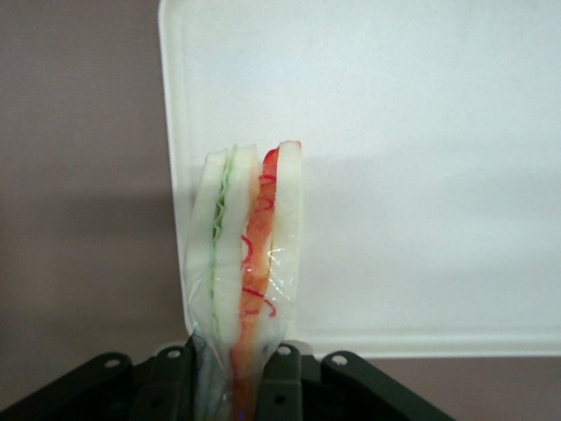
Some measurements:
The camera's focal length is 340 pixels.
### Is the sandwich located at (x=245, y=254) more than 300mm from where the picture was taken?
No

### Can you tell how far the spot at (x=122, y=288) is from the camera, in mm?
263

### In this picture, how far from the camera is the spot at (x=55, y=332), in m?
0.272

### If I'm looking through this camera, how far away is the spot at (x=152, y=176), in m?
0.242

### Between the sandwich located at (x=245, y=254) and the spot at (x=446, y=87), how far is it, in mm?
182

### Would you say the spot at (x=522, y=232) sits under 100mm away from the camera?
No

